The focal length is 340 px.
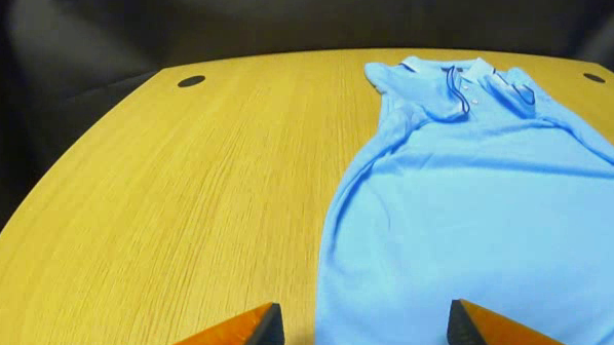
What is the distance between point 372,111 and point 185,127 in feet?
0.821

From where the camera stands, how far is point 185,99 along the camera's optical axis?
0.507m

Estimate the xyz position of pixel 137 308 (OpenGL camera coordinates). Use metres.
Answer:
(-0.134, -0.113, -0.205)

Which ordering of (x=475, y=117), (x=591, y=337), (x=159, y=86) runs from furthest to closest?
(x=159, y=86) → (x=475, y=117) → (x=591, y=337)

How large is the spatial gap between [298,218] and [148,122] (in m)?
0.328

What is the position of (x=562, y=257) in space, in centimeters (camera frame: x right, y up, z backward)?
(18.5, -7.4, -18.1)

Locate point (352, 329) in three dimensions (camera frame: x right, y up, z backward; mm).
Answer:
(24, -108, -178)

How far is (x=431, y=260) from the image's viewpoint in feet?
0.685

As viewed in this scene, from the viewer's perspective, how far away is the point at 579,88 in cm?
41.7

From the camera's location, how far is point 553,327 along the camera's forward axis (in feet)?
0.463

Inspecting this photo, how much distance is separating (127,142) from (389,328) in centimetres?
41.6

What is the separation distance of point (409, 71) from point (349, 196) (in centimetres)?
31.9

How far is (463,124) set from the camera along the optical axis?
332 mm

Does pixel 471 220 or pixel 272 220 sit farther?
pixel 272 220

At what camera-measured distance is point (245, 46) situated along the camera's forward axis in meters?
0.640

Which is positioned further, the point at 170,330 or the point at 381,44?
the point at 381,44

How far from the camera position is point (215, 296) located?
21.1 centimetres

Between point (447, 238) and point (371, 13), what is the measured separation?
544mm

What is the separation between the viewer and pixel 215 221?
0.273 meters

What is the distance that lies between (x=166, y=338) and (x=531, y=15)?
0.839m

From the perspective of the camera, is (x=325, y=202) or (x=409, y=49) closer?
(x=325, y=202)

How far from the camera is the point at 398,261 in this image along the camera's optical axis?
0.213 m

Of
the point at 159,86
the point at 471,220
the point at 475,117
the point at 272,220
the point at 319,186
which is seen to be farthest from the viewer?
the point at 159,86
